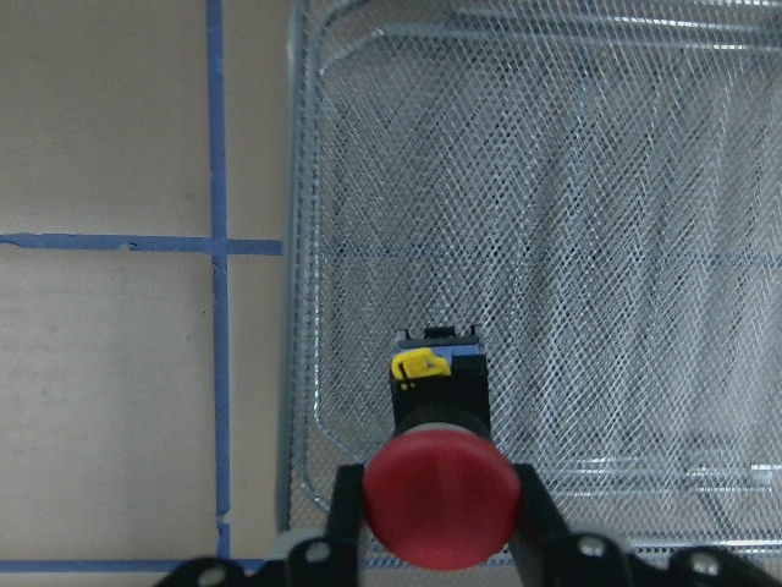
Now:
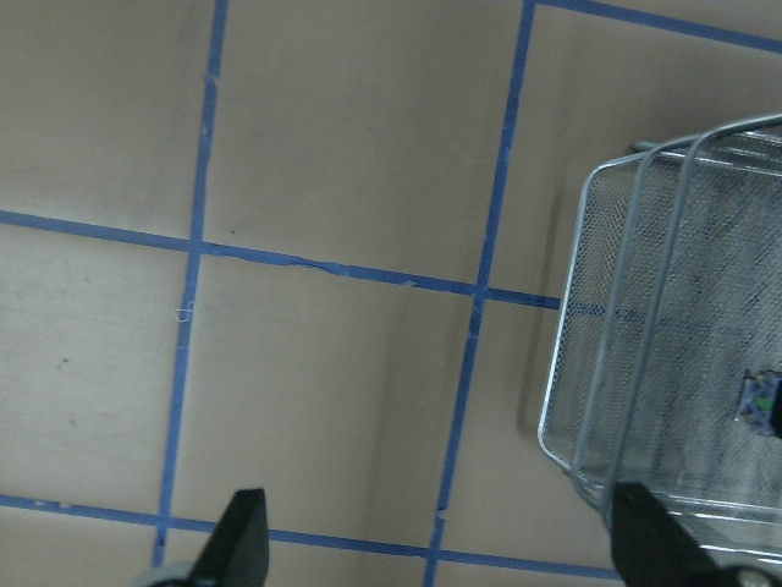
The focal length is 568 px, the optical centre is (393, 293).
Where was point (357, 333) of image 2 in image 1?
[72, 316]
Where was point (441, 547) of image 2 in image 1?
[232, 556]
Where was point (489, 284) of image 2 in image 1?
[228, 235]
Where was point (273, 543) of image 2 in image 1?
[28, 575]
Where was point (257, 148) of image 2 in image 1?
out of view
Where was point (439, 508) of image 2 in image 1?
[219, 511]
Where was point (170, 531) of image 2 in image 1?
out of view
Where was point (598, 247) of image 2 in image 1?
[355, 172]
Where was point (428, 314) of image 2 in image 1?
[157, 282]
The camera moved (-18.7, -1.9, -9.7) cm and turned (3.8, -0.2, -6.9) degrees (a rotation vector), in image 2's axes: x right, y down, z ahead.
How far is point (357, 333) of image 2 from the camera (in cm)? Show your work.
Match in image 1: (72, 316)
Lens distortion: small
With the camera's turn undone = (72, 316) rotated by (-3.8, 0.2, 6.9) degrees = (71, 315)
Shift in x = 71 − 357 = -286 px
Pixels from centre = 71 − 393 = -322 px
Depth = (focal length × move right − pixels from centre × move ahead) / shift = (568 × (-18.7) − (-322) × (-9.7)) / (-286) = (-10621.6 − 3123.4) / (-286) = -13745 / (-286) = 48.1 cm
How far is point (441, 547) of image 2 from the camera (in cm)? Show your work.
Match in image 1: (232, 556)
Lens distortion: small
With the camera's turn undone = (232, 556) rotated by (-3.8, 0.2, 6.9) degrees = (195, 581)
Shift in x = 195 − 441 = -246 px
Pixels from centre = 195 − 393 = -198 px
Depth = (focal length × move right − pixels from centre × move ahead) / shift = (568 × (-18.7) − (-198) × (-9.7)) / (-246) = (-10621.6 − 1920.6) / (-246) = -12542.2 / (-246) = 51.0 cm
